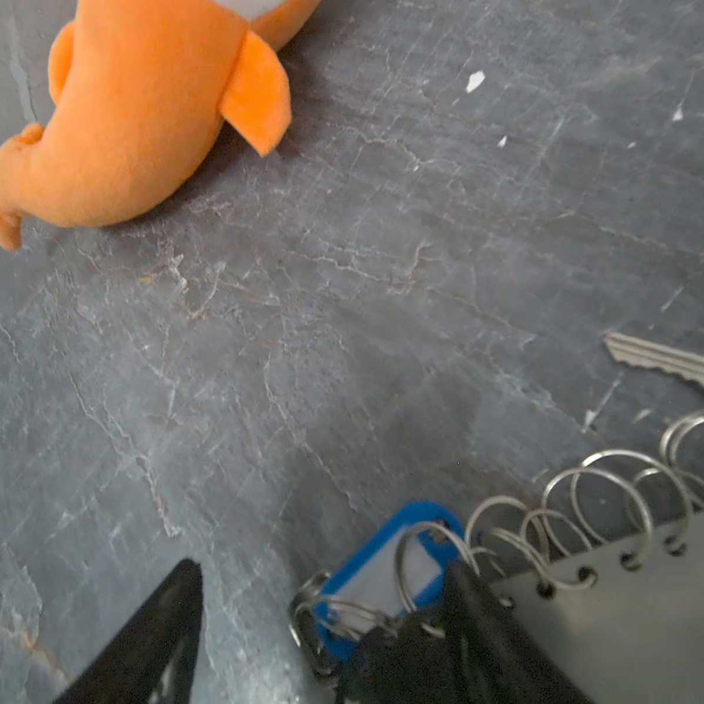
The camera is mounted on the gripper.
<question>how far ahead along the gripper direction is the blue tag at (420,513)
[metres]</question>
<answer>Around 0.021 metres to go.</answer>
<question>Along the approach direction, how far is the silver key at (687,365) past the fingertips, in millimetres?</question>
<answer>Approximately 32 millimetres.</answer>
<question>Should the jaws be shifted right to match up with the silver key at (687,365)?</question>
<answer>yes</answer>
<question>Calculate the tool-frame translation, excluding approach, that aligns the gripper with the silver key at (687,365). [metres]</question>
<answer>It's 0.101 metres to the right and 0.036 metres up.</answer>
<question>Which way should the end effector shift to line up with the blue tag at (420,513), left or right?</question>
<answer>Right for the blue tag at (420,513).</answer>
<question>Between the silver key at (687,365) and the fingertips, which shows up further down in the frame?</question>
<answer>In the frame, the fingertips appear further down.</answer>
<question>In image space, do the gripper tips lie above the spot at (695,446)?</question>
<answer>No.</answer>
